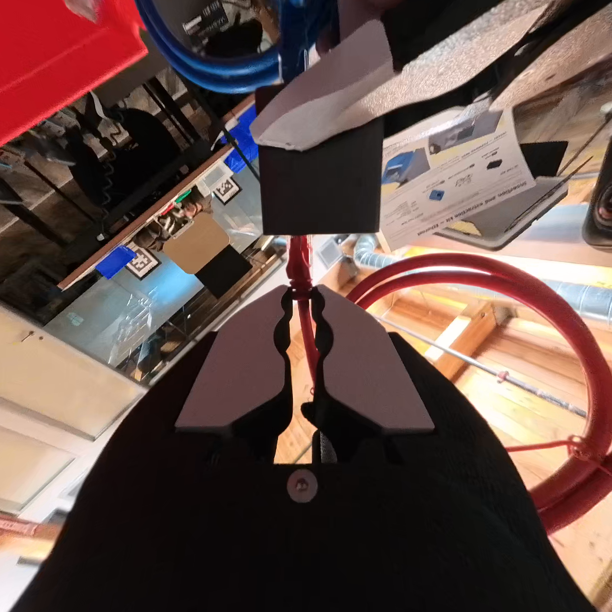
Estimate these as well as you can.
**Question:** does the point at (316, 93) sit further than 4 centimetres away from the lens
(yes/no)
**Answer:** yes

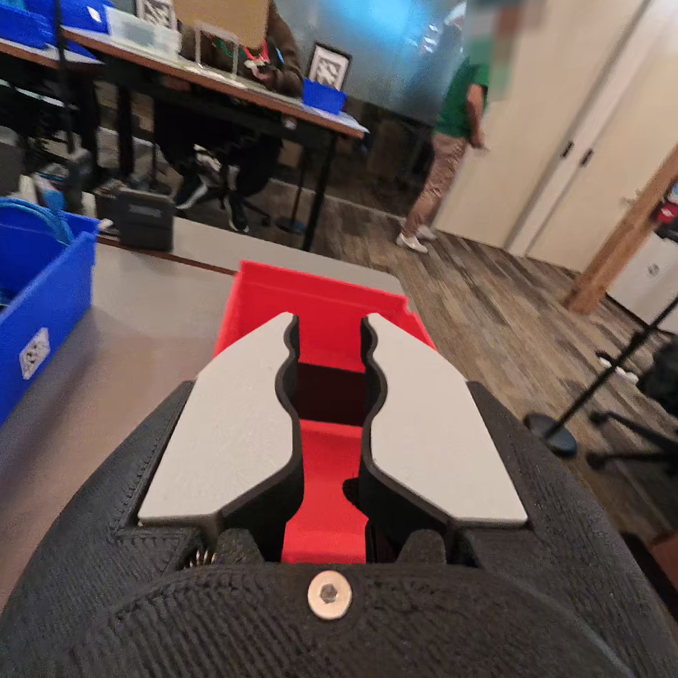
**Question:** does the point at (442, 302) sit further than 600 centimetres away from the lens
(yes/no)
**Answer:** no

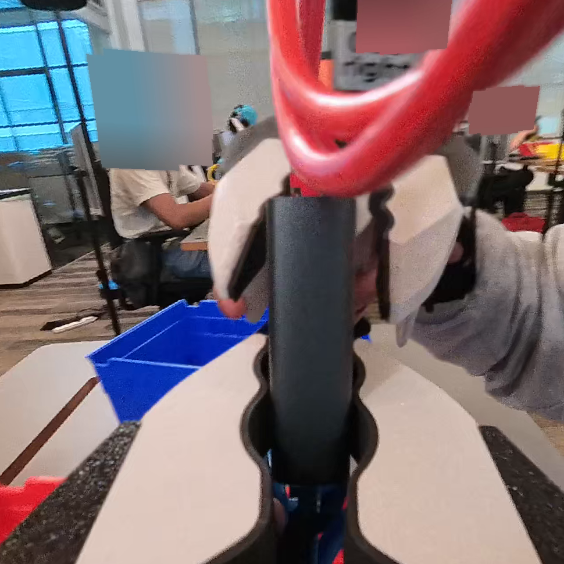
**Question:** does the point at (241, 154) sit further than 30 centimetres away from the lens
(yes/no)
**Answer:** no

